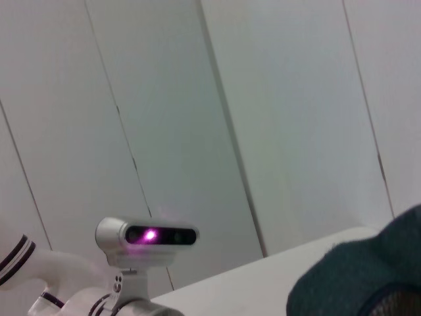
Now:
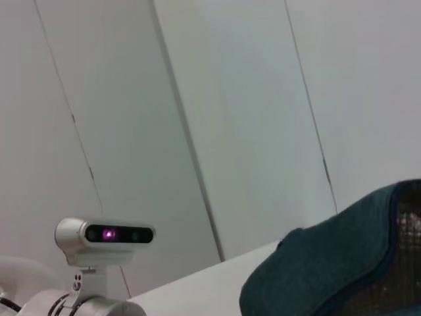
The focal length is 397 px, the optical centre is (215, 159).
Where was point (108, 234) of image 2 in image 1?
[149, 236]
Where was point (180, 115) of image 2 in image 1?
[223, 106]
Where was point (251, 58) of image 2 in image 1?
[299, 45]
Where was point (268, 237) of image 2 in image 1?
[313, 235]
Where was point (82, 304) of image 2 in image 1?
[122, 307]
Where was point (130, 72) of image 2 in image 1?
[173, 63]
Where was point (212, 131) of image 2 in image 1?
[256, 123]
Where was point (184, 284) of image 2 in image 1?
[226, 281]
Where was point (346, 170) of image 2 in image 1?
[405, 167]
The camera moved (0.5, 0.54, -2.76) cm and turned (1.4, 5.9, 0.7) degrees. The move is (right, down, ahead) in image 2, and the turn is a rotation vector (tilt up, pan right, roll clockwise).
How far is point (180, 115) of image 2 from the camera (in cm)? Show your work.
Same point in image 1: (223, 106)
Lens distortion: small
Without the rotation = (223, 106) rotated by (-1.4, -5.9, -0.7) degrees = (181, 116)
Parallax in x = 181 - 180 = 1 px, too small to triangulate
Depth by eye ≈ 133.8 cm
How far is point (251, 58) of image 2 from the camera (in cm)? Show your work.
Same point in image 1: (299, 45)
Lens distortion: small
Without the rotation = (299, 45) rotated by (-1.4, -5.9, -0.7) degrees = (255, 56)
Parallax in x = 255 - 251 = 4 px, too small to triangulate
Depth by eye ≈ 79.5 cm
